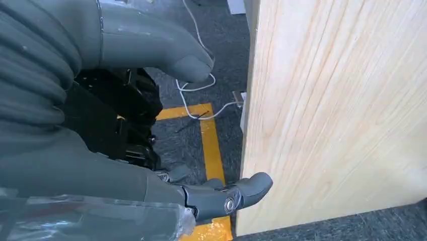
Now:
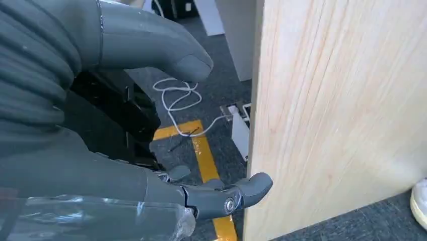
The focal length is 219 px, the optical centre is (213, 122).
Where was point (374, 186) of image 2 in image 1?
[379, 194]
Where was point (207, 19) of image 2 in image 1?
out of view
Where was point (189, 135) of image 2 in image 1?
[197, 118]
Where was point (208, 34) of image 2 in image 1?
[231, 12]
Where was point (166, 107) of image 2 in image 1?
[179, 87]
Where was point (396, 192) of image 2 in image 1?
[403, 203]
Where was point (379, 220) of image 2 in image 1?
[378, 228]
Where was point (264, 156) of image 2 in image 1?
[258, 158]
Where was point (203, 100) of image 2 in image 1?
[217, 83]
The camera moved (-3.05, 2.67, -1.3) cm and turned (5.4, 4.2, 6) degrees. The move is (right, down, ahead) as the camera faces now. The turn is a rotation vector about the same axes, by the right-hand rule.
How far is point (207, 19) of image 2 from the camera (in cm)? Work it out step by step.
Same point in image 1: out of view, so can't triangulate
Depth: about 209.1 cm
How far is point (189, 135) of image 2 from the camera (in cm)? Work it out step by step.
Same point in image 1: (197, 118)
Lens distortion: small
Corrected for the turn = (197, 118) rotated by (-5.4, -4.2, -6) degrees = (181, 141)
Shift in x = 181 - 189 = -8 px, too small to triangulate
Depth: about 103.3 cm
